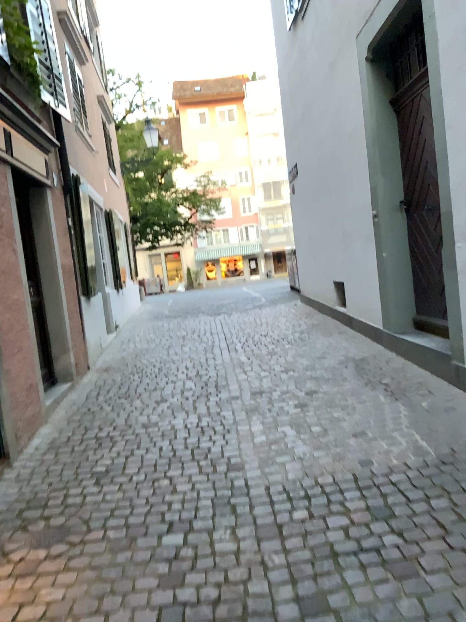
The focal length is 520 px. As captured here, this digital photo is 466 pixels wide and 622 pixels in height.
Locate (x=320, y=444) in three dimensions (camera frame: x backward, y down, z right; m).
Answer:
(-3.20, 0.86, 0.54)

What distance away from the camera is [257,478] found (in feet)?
9.43

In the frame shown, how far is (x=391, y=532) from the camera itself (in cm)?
221

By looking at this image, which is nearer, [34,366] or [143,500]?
[143,500]

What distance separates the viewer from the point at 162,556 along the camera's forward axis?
223 centimetres

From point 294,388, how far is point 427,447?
159 centimetres

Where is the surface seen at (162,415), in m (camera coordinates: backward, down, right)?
(-4.15, 0.89, -0.55)

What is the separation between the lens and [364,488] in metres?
2.60

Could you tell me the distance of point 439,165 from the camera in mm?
3584

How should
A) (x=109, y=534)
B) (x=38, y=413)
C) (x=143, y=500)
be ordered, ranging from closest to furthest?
1. (x=109, y=534)
2. (x=143, y=500)
3. (x=38, y=413)

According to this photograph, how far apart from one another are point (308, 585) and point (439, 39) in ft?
11.1

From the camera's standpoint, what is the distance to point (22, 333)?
3.84 m

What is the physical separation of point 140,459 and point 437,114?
3.05 metres

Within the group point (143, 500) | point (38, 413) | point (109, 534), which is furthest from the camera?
point (38, 413)

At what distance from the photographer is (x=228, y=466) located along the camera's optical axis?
3.07m

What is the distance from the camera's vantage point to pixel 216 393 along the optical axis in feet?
15.3

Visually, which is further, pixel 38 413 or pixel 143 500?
pixel 38 413

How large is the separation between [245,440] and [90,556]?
1.40m

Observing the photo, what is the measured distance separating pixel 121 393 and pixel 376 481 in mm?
2884

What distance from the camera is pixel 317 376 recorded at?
15.2 feet

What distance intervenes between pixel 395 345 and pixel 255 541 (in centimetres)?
310

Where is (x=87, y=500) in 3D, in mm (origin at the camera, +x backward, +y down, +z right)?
(-2789, 1051, -775)
